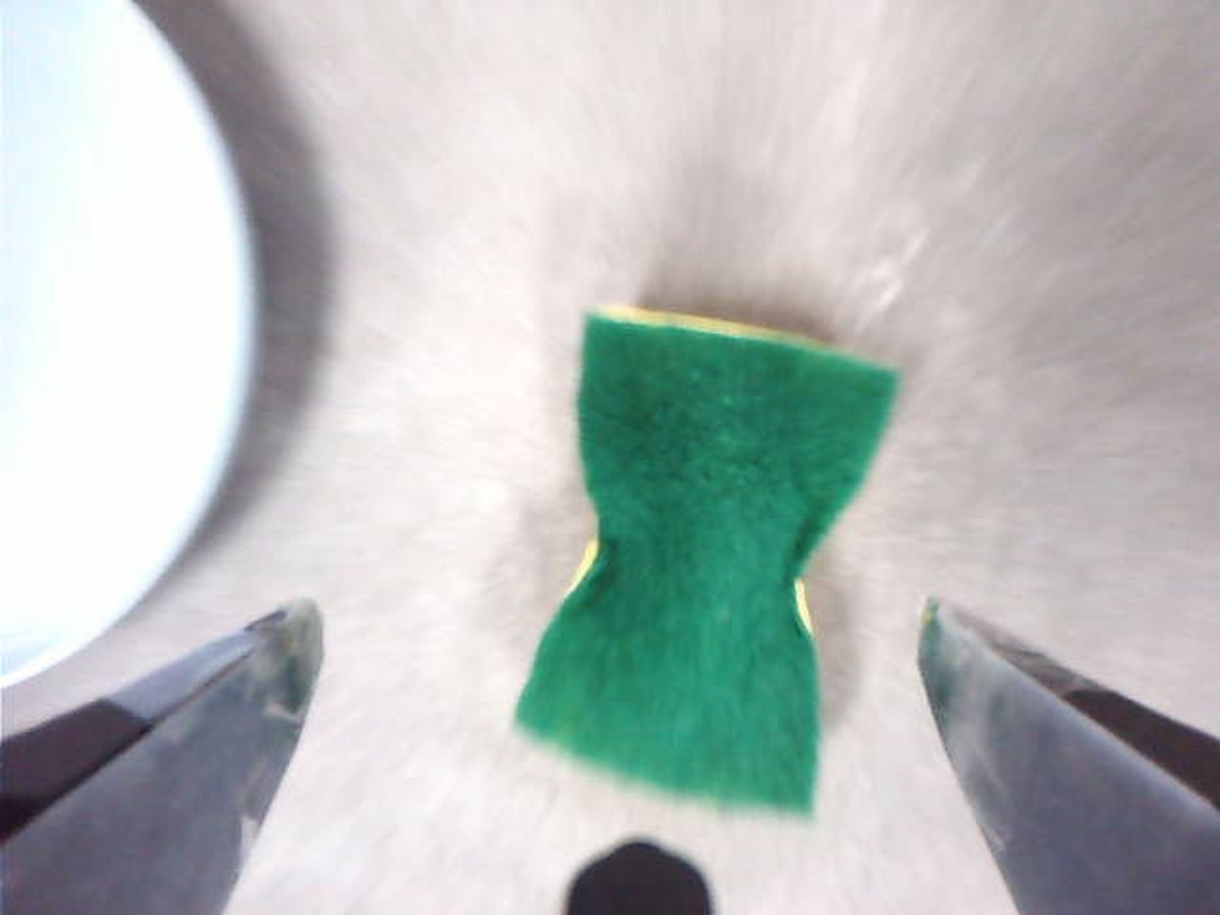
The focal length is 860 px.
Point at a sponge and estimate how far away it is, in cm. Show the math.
Pixel: (731, 437)
Opposite edges: (654, 785), (746, 329)
Apparent size = sqrt((746 - 654)**2 + (785 - 329)**2) = 465 px
Actual size ~ 9.5 cm
Depth = focal length * actual size / apparent size = 860 * 9.5 / 465 = 17.6 cm
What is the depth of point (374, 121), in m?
0.22
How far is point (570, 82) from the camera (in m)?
0.21
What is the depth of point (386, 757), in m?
0.22
